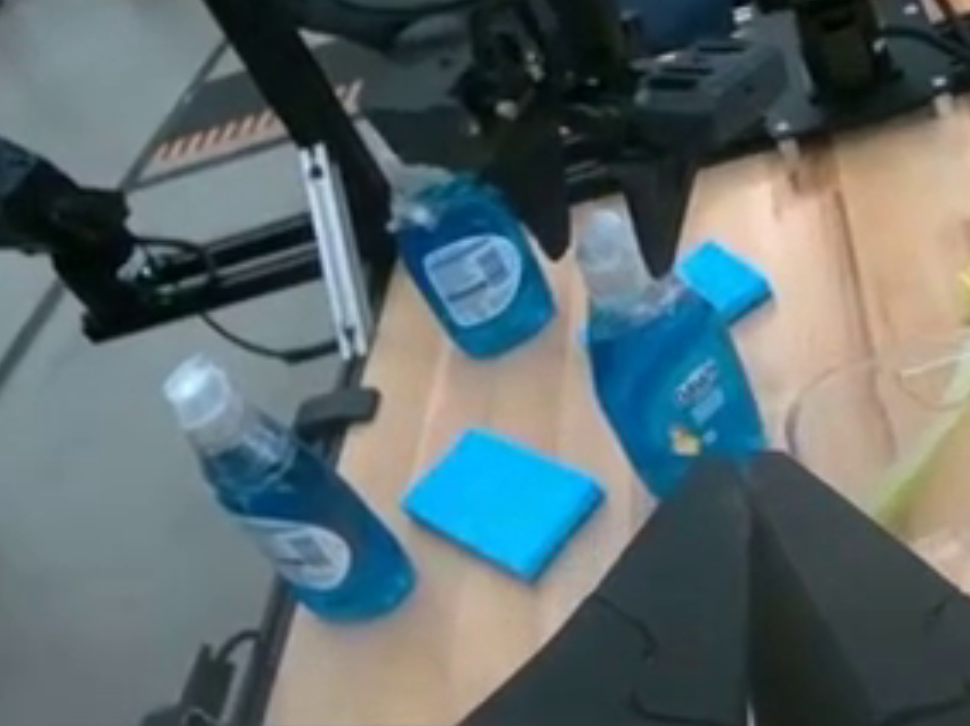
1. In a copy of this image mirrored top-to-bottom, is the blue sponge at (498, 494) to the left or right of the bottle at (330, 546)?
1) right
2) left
1
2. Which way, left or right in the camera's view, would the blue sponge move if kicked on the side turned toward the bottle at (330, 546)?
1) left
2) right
2
